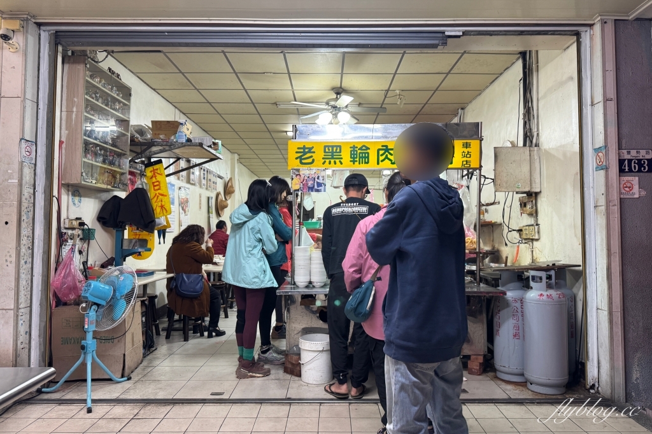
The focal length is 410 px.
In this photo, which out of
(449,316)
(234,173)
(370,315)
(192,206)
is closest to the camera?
(449,316)

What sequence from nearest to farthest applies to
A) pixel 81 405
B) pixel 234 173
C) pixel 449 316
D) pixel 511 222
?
pixel 449 316
pixel 81 405
pixel 511 222
pixel 234 173

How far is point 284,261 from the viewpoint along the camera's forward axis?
4.04 m

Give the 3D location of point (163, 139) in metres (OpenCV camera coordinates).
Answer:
(-1.79, -0.86, 4.50)

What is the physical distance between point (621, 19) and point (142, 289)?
4990mm

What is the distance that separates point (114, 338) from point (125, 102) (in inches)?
96.2

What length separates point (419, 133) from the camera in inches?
67.2

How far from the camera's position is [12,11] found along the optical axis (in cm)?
300

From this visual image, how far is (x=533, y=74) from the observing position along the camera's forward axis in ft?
14.2

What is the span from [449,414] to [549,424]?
1.39m

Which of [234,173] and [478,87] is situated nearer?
[478,87]

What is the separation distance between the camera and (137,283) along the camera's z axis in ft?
10.2

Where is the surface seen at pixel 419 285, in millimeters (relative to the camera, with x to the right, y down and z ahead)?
(363, 265, 1576)

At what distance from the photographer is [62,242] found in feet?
11.5

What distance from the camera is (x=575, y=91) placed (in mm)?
3465

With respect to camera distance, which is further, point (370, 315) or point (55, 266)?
point (55, 266)

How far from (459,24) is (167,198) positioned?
11.5ft

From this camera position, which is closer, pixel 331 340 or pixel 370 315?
pixel 370 315

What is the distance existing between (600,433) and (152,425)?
2.80 meters

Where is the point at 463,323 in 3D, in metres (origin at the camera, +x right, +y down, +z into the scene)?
(0.56, 0.43, 1.65)

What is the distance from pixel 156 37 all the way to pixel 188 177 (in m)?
4.14

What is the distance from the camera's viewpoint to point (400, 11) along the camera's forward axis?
2967 mm

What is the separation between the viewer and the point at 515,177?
163 inches
